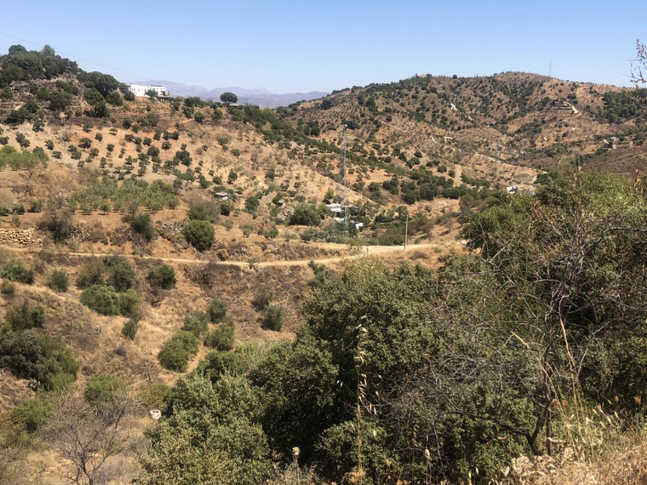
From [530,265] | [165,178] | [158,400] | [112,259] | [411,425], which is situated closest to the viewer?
[530,265]

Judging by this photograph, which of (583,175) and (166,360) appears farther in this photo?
(166,360)

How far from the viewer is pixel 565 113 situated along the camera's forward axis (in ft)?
243

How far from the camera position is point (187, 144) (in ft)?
183

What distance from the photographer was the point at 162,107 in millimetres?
62210

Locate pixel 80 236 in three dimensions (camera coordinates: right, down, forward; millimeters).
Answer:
(-13658, -295, 31815)

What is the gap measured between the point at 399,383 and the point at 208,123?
185 ft

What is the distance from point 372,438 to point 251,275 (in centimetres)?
2537

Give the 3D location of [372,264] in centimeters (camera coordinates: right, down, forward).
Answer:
(213, 97, 2521)

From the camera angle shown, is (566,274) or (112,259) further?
(112,259)

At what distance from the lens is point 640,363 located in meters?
8.11

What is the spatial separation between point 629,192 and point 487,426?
930 centimetres

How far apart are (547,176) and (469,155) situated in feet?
132

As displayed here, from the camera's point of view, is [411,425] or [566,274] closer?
[566,274]

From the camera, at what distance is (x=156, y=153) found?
169 feet

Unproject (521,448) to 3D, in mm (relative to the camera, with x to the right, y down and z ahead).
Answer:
(2576, 2697, 7426)

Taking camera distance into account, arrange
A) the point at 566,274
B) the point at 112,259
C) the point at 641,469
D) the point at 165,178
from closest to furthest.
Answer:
the point at 641,469 → the point at 566,274 → the point at 112,259 → the point at 165,178

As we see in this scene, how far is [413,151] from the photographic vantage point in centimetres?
7015

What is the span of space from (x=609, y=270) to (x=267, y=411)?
8.45 meters

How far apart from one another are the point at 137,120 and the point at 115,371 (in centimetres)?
3928

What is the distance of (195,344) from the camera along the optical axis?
85.8 feet

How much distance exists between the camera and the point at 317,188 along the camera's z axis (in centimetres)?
5435

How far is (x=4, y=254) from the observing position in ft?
88.4
